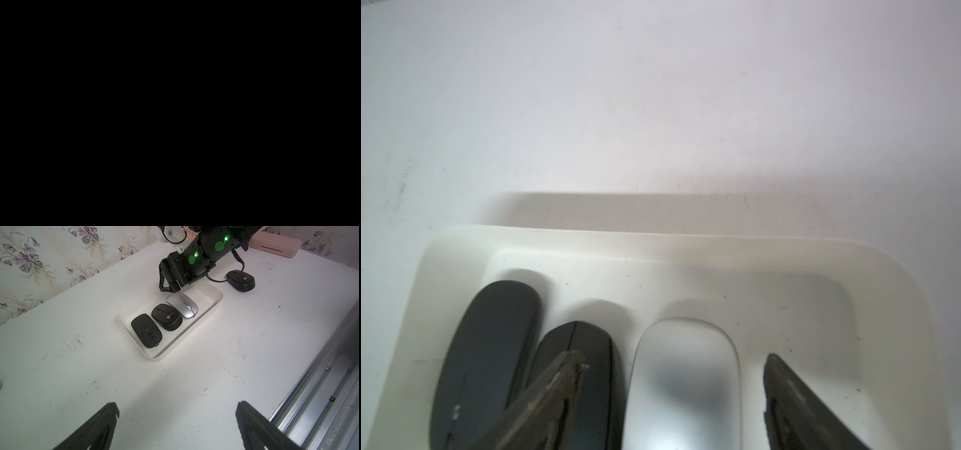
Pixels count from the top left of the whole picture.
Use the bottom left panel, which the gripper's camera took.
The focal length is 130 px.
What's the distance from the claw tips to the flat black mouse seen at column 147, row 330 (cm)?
About 26.6 centimetres

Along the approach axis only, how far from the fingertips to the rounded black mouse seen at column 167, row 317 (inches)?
About 10.7 inches

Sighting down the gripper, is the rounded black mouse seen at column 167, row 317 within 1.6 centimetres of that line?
No

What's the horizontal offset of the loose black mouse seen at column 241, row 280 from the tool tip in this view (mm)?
198 millimetres to the right

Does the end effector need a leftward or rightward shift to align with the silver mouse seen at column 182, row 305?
Right

